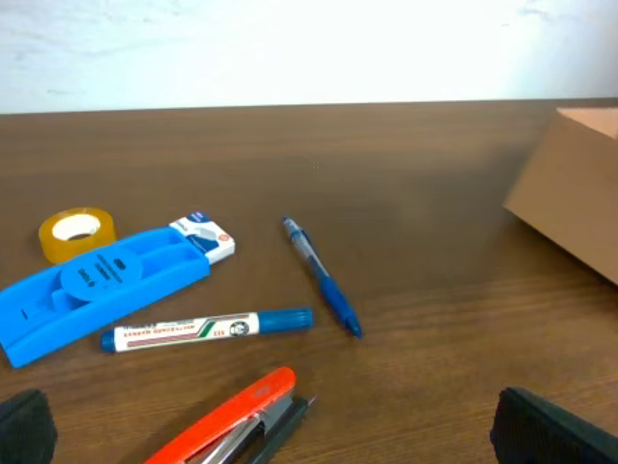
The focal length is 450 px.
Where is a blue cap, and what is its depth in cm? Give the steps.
Pixel: (288, 319)
Edge pixels: (260, 322), (312, 317)
Apparent span = √((312 - 260)² + (322 - 317)²) = 52 px
True span ≈ 3.7 cm
Distance from the camera = focal length × true span / apparent span = 450 × 3.7 / 52 = 32.0 cm
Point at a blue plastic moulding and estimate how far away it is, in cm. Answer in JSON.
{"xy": [50, 308], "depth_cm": 28.9}
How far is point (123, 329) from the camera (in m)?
0.286
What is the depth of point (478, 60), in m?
0.694
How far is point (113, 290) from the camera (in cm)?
29.7
